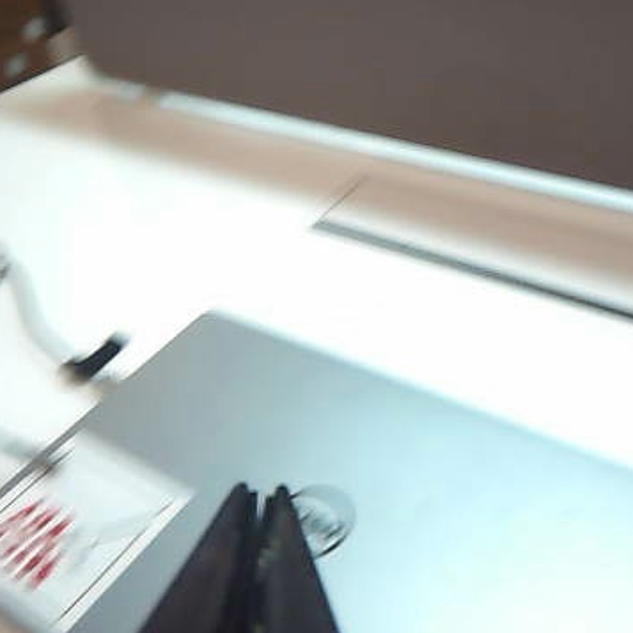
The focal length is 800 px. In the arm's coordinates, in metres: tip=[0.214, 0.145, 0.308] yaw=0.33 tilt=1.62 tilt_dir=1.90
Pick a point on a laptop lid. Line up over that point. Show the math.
Laptop lid: pixel (472, 493)
Going straight down, the gripper lands: below the picture
Gap right in the picture ~ 0.063 m
Gap up in the picture ~ 0.232 m
Picture right, in the arm's axes = (cos(yaw), sin(yaw)) = (cos(0.33), sin(0.33)) = (0.946, 0.324)
Picture up, in the arm's axes = (-sin(yaw), cos(yaw)) = (-0.324, 0.946)
Move = gap right * picture right + gap up * picture up = 0.063 * (0.946, 0.324) + 0.232 * (-0.324, 0.946) = (-0.016, 0.240) m
Goal = tip + move = (0.214, 0.145) + (-0.016, 0.240) = (0.198, 0.385) m
Length of the move = sqrt((-0.016)**2 + 0.240**2) = 0.241 m
Lined up already (within 0.02 m)? 0.241 >= 0.02, so no
